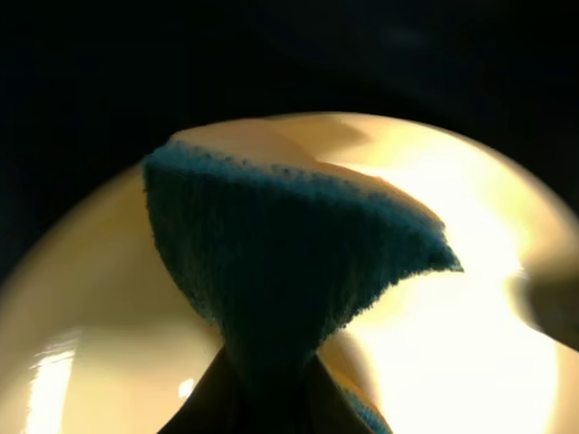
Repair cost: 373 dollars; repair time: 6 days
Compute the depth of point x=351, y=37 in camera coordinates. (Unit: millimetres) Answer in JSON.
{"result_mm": 114}

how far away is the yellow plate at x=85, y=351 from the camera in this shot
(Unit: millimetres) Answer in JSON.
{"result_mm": 109}

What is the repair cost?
The repair cost is 373 dollars.

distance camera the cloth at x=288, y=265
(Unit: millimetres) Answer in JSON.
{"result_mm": 74}

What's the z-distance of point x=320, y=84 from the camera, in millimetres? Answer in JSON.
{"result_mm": 115}

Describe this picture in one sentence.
A dark teal cloth is bunched up by a dark gripper over a pale, round, plate-like surface, with a dark background behind it.

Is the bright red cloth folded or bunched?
It's dark teal, not red, and bunched.

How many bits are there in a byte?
Eight bits

